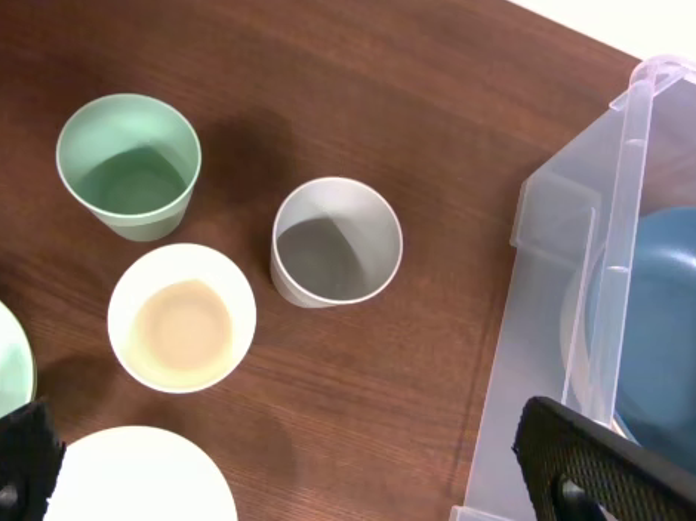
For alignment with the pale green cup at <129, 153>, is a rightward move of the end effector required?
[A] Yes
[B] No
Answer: [B] No
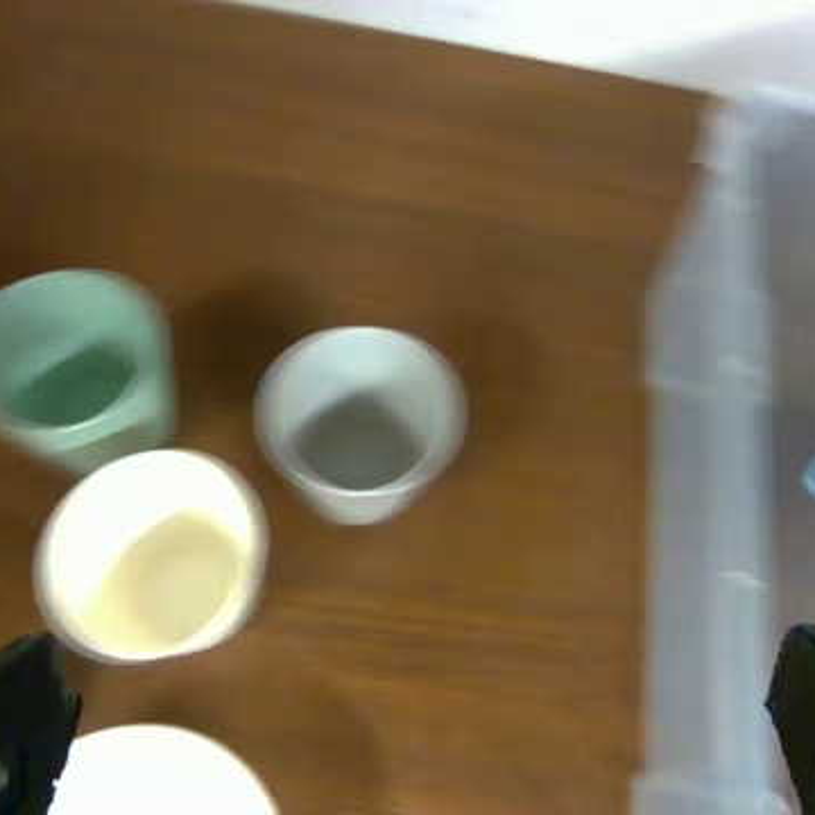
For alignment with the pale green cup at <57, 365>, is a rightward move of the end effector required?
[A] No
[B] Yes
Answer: [A] No
